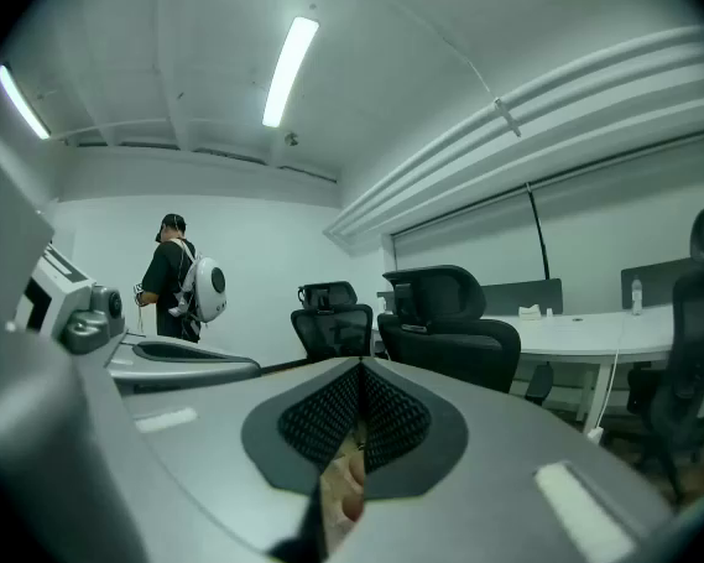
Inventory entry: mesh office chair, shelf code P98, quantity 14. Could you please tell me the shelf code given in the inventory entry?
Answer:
The shelf code is P98.
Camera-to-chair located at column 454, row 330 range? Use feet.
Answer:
Roughly 1.4 feet.
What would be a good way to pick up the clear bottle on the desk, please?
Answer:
Grip it gently around the middle, keeping it upright.
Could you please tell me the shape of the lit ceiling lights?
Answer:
The lit ceiling lights are long, narrow and straight-edged, like bars.
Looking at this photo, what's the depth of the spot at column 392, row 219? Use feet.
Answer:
Roughly 7.1 feet.
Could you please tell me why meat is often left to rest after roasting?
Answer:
Resting helps the meat hold on to its juices when it is carved.
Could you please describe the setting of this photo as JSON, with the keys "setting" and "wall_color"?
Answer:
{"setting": "indoor office-like room", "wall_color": "white"}
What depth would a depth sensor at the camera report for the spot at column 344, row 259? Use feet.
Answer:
Roughly 9.9 feet.
